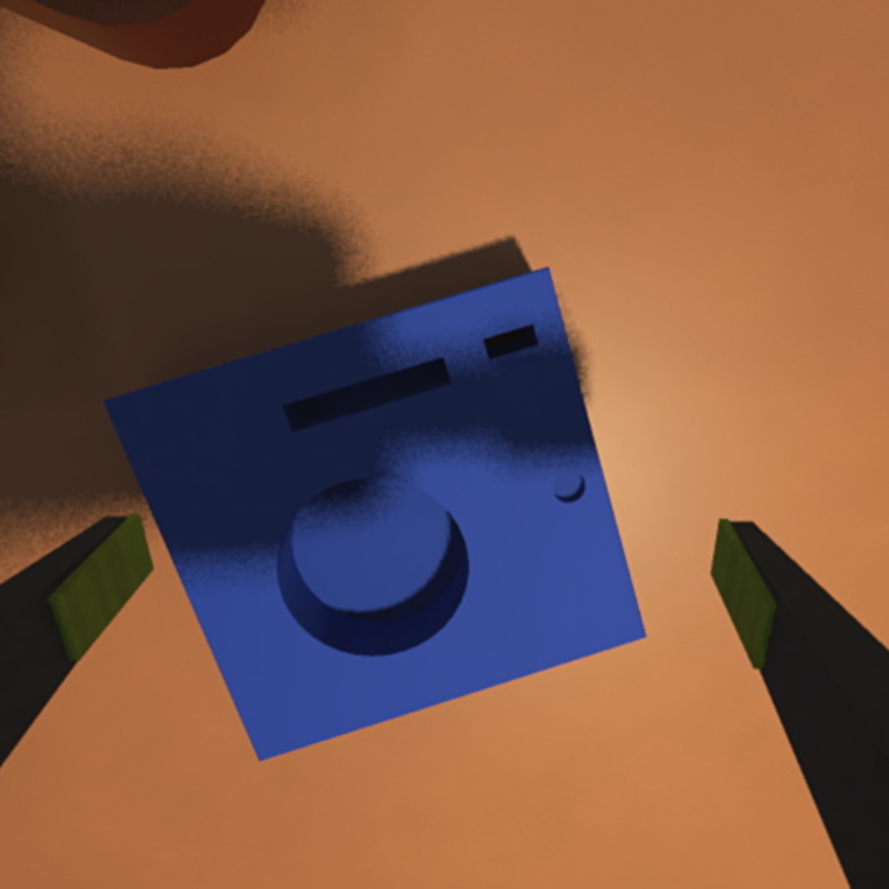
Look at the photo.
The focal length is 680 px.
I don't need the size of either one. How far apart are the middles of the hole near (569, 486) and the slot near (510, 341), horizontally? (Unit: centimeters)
4 cm.
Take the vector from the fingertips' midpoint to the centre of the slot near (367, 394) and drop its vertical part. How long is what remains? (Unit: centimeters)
3 cm.
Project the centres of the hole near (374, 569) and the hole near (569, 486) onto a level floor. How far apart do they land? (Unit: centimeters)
5 cm.
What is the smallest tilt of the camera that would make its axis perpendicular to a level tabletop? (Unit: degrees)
12°.
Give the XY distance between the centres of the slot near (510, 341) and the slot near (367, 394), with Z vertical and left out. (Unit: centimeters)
4 cm.
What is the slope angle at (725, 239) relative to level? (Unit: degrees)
0°.
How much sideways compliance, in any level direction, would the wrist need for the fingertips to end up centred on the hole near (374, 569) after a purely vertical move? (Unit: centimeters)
3 cm.
